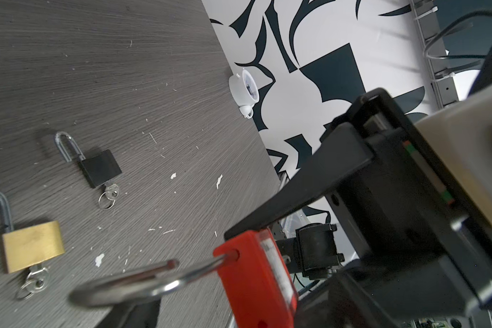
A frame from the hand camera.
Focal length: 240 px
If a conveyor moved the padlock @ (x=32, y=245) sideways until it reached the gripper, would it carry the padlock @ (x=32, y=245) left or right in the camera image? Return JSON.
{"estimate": "right"}
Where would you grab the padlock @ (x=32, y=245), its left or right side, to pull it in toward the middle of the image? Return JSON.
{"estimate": "right"}
